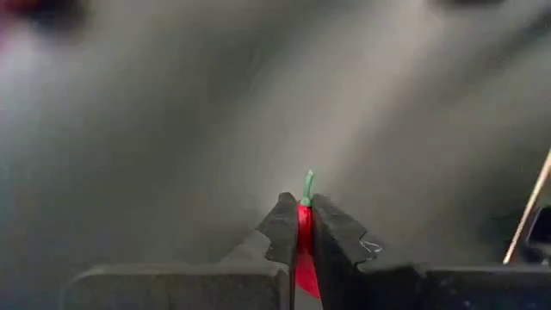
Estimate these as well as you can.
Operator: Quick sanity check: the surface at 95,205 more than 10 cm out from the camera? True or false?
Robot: true
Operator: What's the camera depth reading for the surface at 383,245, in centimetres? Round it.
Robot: 7 cm
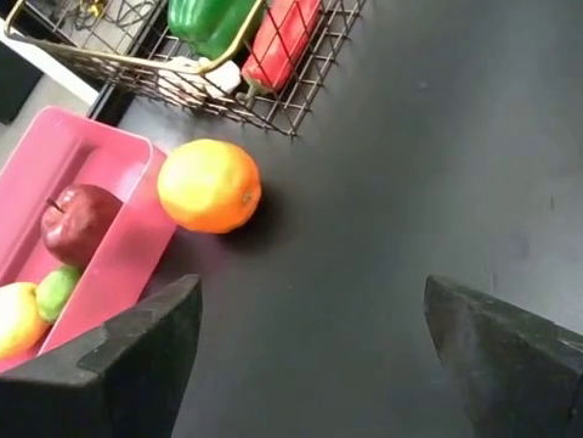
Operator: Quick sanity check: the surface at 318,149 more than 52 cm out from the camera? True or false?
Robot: false
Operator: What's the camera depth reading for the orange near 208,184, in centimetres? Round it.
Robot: 27 cm
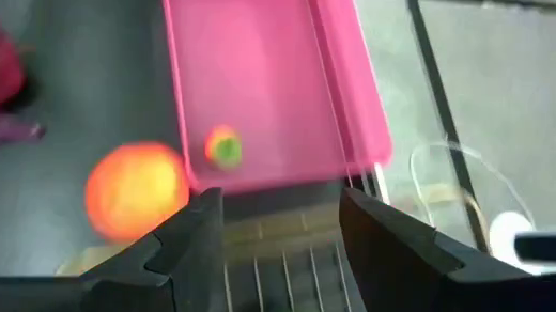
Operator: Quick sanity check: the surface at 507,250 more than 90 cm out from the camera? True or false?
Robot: true
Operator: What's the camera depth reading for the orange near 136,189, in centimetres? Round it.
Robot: 23 cm
